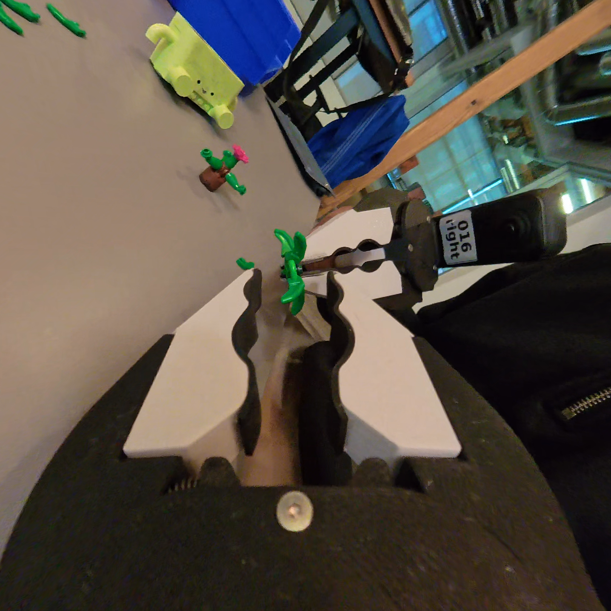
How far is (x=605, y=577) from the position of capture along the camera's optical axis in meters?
0.145

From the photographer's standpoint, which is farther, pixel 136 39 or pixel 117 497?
pixel 136 39

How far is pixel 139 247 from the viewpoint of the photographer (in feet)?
0.488

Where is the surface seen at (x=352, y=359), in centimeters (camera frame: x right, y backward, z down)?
(1.3, -8.6, 1.5)

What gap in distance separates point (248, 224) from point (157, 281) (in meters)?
0.130

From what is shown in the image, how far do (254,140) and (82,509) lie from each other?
413 mm

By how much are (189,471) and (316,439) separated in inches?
5.71

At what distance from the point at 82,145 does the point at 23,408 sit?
0.128 meters

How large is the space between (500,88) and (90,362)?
3.102 metres

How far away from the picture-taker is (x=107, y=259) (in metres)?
0.131

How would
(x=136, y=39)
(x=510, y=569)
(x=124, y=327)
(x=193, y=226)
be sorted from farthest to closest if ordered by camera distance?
(x=136, y=39) → (x=193, y=226) → (x=124, y=327) → (x=510, y=569)

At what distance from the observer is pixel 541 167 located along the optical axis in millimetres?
3933

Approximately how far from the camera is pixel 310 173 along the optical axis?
50.0cm

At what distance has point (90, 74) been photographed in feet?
0.575

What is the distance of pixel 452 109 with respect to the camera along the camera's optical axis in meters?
2.381

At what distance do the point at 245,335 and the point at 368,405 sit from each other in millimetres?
42

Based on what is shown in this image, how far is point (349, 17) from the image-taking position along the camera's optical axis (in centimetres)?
134.9

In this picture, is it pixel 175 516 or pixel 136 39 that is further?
pixel 136 39

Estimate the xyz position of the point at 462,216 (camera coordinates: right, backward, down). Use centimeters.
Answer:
(12.0, -23.6, -6.8)

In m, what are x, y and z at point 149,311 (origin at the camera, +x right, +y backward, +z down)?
(-0.072, -0.137, 0.003)

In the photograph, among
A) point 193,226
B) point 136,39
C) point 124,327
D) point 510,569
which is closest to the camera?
point 510,569

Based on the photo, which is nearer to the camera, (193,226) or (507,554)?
(507,554)

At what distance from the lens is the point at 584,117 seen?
2862 mm
